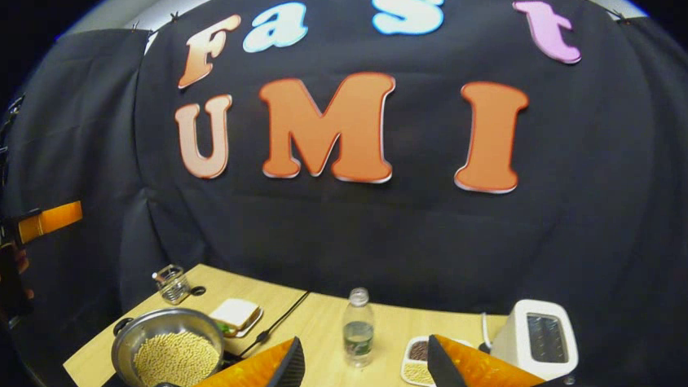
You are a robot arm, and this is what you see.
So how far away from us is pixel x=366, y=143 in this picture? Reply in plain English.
Approximately 65 cm.

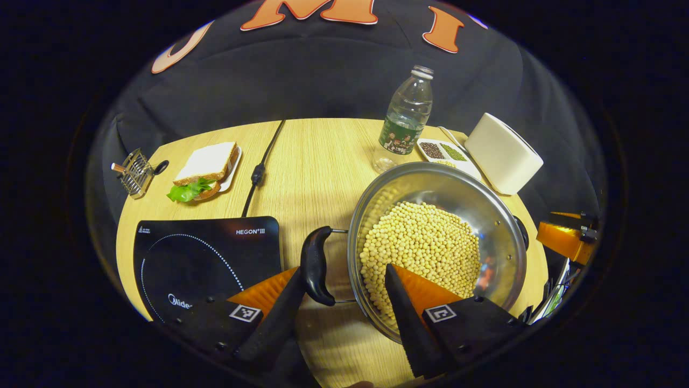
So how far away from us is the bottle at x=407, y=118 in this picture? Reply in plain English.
Approximately 19 cm.

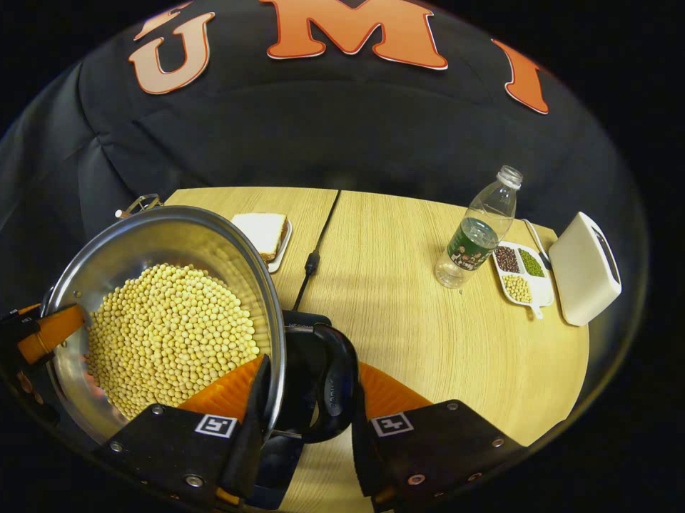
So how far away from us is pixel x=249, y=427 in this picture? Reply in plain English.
Approximately 6 cm.

